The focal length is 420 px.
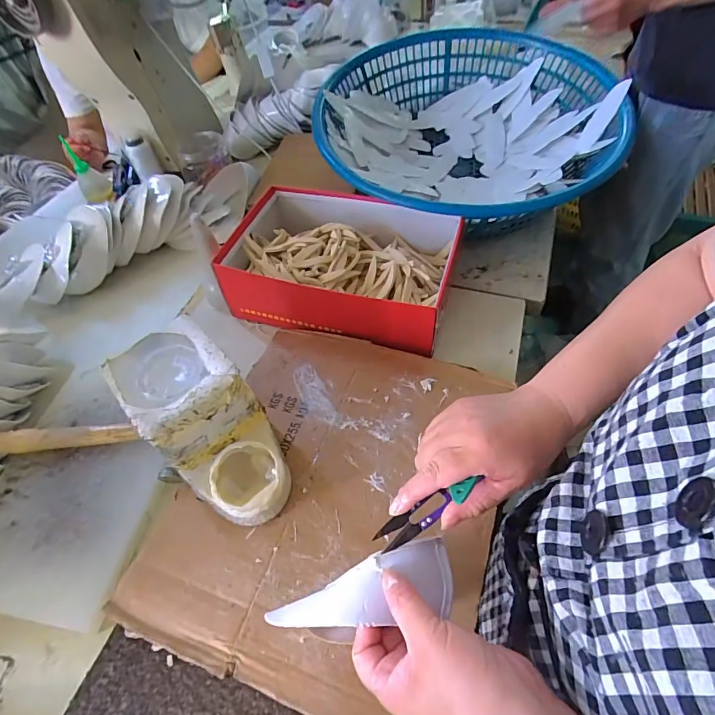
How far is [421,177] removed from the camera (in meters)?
0.82

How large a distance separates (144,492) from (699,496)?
51.0 cm

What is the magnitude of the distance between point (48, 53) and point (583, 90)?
1039mm

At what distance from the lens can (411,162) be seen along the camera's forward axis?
2.817ft

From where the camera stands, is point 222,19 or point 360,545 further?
point 222,19

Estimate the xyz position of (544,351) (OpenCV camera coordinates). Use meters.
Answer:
(0.529, -0.018, 1.195)

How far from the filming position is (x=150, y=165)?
943mm

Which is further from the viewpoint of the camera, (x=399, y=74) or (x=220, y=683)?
(x=399, y=74)

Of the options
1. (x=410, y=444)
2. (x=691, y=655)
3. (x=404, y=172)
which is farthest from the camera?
(x=404, y=172)

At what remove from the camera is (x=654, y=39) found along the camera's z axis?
93.1cm

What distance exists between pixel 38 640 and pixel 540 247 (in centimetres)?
86.3

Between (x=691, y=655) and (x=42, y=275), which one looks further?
(x=42, y=275)

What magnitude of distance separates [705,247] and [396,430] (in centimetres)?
33.2

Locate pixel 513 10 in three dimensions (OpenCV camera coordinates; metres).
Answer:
(0.564, -1.250, 1.521)

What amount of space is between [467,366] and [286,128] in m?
0.76

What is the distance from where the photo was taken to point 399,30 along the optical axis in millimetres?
1447

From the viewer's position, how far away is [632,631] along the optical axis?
0.613 ft

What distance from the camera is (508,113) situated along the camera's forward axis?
882mm

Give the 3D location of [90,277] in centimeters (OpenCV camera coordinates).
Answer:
(-45.5, -13.6, 71.8)

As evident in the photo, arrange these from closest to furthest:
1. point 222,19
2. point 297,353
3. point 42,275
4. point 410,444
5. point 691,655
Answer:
point 691,655 < point 410,444 < point 297,353 < point 42,275 < point 222,19

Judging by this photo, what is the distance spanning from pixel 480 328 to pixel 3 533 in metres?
0.65

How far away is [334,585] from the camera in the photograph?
32.1 cm

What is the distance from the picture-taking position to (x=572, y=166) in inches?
28.32
